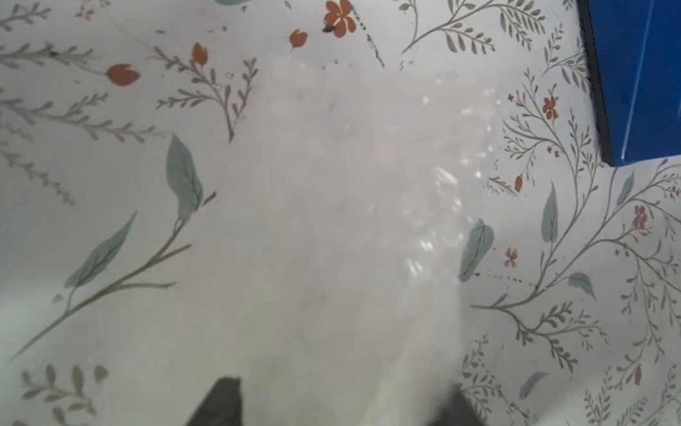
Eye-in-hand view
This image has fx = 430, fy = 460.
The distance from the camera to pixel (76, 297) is 143 millimetres.
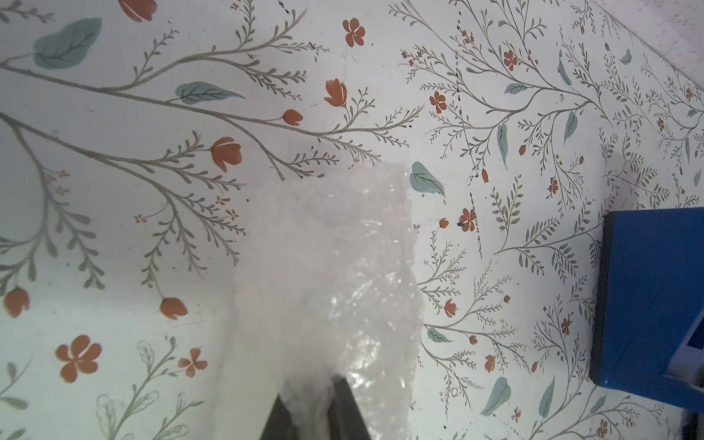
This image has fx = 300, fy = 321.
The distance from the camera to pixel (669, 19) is 357 millimetres.
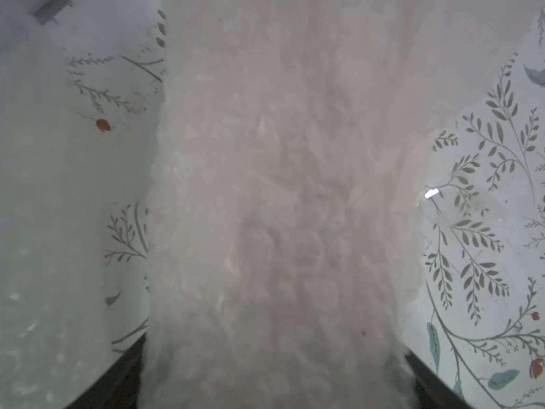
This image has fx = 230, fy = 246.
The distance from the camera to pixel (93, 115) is 116 millimetres.
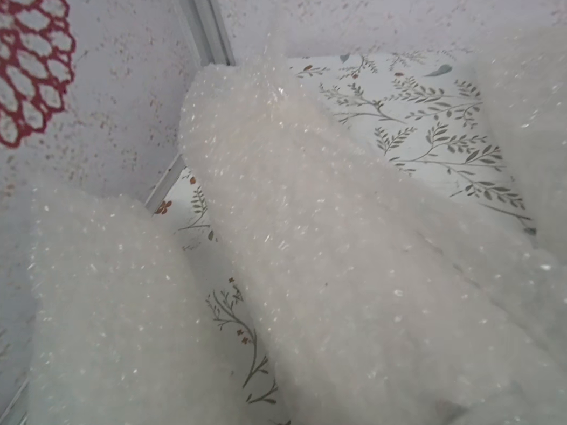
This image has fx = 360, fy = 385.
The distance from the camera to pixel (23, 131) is 294 millimetres.
